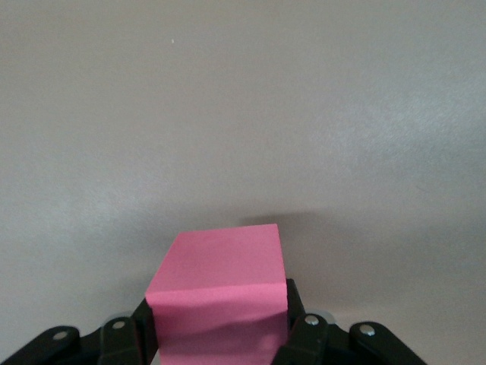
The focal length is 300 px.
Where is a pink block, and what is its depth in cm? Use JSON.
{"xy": [216, 293], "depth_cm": 11.5}
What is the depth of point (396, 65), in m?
0.20
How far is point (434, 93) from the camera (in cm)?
20.2
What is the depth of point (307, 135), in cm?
21.4
